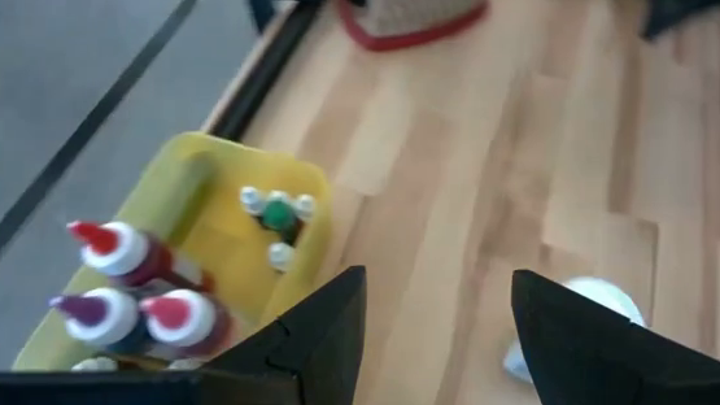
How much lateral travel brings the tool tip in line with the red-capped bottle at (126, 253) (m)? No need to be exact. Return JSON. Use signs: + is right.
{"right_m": -0.16}
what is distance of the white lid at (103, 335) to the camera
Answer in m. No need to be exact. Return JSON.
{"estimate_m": 0.21}
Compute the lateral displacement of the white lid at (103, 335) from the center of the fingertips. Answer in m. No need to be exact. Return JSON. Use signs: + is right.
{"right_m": -0.16}
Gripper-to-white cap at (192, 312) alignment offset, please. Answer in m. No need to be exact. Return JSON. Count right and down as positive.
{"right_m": -0.12, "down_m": 0.07}
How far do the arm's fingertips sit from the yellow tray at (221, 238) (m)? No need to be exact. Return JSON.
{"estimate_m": 0.27}
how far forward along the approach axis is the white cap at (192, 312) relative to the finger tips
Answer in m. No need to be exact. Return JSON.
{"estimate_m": 0.09}
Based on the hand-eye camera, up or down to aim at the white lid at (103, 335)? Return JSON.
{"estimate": "down"}
